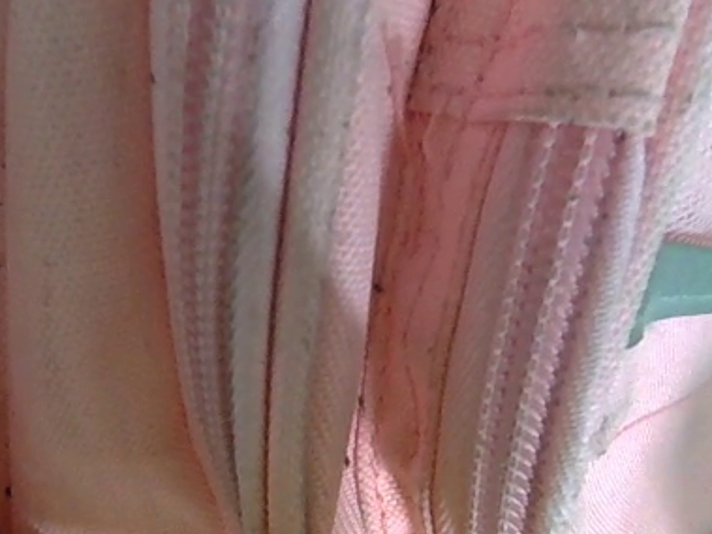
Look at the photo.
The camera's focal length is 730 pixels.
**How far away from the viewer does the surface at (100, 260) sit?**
3.3 inches.

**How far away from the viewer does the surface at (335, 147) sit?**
2.9 inches.

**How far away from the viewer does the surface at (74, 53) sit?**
3.0 inches.

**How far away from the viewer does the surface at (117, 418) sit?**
3.5 inches.

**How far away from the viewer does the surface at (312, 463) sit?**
3.2 inches.

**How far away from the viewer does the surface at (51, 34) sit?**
3.0 inches.

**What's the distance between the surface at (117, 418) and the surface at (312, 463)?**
1.1 inches.

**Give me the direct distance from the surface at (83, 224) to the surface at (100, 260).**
0.2 inches.

